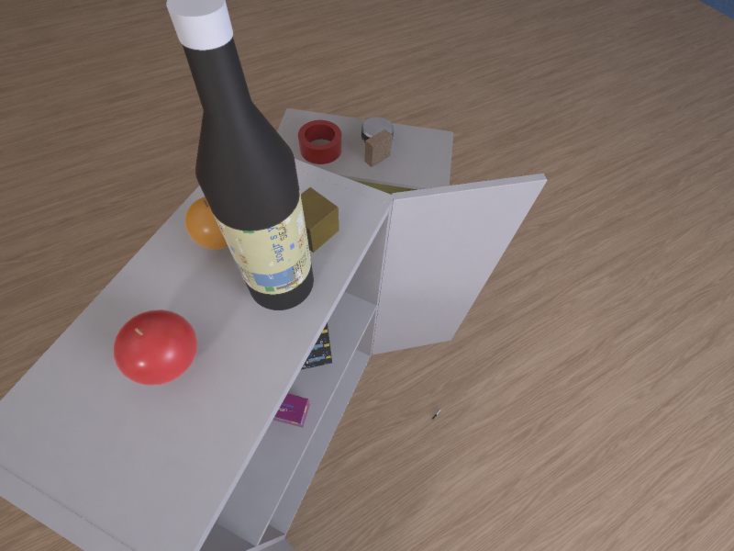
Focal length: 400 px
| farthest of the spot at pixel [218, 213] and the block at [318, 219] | the block at [318, 219] |
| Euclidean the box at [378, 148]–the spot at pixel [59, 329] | 0.999 m |
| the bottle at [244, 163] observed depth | 0.274 m |
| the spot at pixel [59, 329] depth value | 1.094 m |
